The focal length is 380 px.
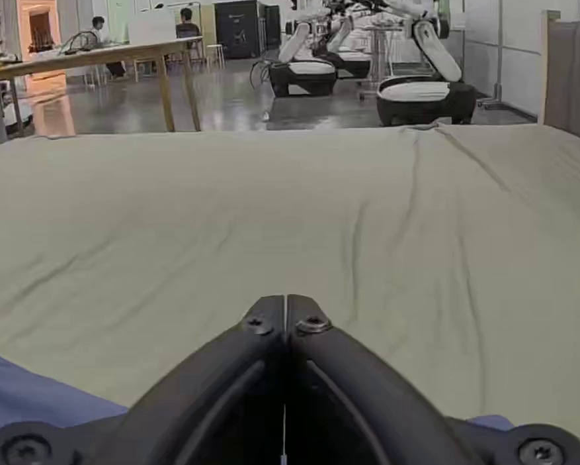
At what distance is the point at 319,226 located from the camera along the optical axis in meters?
0.611

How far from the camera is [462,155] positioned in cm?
84.6

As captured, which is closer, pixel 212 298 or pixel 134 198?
pixel 212 298

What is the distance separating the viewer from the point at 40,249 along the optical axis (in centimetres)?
55.7

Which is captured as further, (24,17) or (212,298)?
(24,17)

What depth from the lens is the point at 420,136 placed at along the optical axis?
1012 millimetres

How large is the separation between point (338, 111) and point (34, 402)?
320.0cm

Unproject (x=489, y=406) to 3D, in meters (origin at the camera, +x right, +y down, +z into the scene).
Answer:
(0.183, 0.173, 0.306)

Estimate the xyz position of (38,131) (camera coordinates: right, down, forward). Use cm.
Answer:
(-270.1, -93.0, 332.0)

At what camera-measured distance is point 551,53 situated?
0.892 metres

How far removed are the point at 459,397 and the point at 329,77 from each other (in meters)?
3.744

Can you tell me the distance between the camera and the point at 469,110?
2.300m

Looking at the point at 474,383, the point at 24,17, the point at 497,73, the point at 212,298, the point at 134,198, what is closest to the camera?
the point at 474,383

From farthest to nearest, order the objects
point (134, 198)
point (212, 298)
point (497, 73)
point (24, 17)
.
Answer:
point (24, 17), point (497, 73), point (134, 198), point (212, 298)

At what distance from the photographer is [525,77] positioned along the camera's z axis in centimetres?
250.6

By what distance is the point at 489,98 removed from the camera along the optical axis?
3.047 m

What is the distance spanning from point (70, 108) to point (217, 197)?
493.2 centimetres

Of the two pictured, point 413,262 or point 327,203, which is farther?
point 327,203

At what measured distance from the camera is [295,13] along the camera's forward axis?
3380mm

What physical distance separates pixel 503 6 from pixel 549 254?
125.16 inches

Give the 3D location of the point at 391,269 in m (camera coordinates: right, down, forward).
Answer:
(0.137, 0.053, 0.501)

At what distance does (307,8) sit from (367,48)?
1.567 m

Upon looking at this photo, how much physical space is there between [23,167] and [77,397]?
3.015 feet
